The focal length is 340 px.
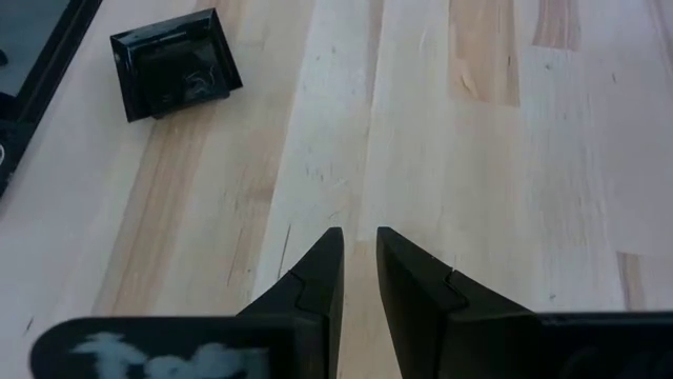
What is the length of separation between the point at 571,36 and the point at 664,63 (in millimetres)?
57

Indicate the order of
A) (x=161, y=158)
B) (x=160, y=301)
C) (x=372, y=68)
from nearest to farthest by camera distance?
(x=160, y=301) → (x=161, y=158) → (x=372, y=68)

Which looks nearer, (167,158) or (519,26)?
(167,158)

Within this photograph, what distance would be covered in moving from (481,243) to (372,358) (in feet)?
0.26

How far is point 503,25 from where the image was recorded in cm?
22.5

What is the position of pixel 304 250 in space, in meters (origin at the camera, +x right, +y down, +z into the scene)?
(-0.015, 0.031, 0.172)

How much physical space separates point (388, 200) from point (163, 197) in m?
0.12

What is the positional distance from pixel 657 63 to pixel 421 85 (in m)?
0.15

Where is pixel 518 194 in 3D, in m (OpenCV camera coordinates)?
(0.100, 0.003, 0.184)

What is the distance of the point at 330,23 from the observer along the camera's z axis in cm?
22.3

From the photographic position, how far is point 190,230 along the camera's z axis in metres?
0.17

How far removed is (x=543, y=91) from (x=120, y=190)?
0.825ft

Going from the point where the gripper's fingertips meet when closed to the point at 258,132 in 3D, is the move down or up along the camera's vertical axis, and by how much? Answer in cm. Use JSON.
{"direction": "up", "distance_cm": 5.1}

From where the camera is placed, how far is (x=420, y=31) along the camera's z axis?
222 mm

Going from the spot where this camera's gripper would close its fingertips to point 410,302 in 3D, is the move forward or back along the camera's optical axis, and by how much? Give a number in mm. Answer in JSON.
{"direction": "back", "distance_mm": 30}

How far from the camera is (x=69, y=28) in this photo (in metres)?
0.22

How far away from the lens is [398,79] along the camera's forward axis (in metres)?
0.21

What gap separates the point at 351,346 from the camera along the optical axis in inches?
6.17

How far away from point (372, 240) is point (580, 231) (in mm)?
110

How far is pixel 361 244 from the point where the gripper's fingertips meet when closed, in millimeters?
65

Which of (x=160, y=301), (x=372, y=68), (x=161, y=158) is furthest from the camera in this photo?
(x=372, y=68)

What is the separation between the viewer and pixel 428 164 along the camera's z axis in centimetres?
18.9

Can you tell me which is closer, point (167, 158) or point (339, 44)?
point (167, 158)

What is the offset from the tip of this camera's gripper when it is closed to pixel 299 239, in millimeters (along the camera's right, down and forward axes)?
(-28, 7, 65)

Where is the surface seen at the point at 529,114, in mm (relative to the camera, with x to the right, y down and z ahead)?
(116, -44, 201)

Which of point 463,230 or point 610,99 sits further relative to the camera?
point 610,99

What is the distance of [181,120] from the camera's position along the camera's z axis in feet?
0.65
